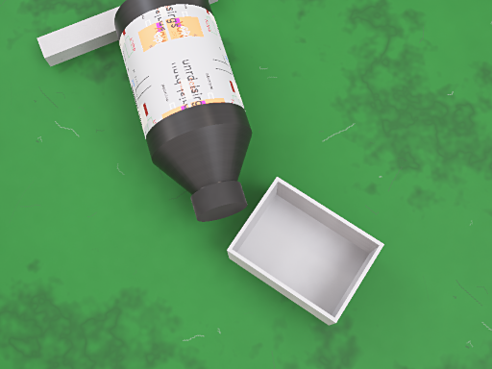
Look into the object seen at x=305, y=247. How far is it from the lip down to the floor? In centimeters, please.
2.9
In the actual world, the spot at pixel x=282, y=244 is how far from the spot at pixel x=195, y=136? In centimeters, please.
8.9
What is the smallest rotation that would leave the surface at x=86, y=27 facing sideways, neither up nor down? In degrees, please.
90
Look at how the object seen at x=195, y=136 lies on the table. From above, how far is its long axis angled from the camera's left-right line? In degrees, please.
73
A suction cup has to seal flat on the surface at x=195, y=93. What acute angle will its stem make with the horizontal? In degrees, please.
81
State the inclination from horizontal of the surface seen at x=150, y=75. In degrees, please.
33
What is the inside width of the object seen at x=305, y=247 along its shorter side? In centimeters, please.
4.7
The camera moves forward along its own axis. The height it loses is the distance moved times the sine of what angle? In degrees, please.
74
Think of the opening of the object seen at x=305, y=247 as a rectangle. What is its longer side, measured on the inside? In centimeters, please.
6.7
